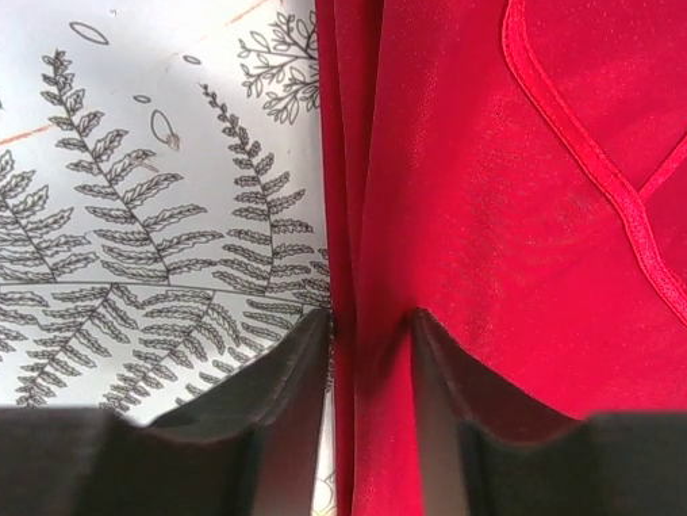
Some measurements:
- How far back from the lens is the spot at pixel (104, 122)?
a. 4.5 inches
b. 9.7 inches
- a
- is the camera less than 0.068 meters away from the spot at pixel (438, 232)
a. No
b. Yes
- a
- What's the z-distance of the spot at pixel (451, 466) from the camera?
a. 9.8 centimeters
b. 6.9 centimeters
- b
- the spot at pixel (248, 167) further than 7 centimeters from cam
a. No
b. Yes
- b
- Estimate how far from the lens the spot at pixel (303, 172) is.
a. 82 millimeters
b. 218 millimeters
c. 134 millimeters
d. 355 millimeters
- c
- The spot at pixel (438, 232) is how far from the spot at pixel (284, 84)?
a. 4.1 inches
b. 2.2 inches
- b
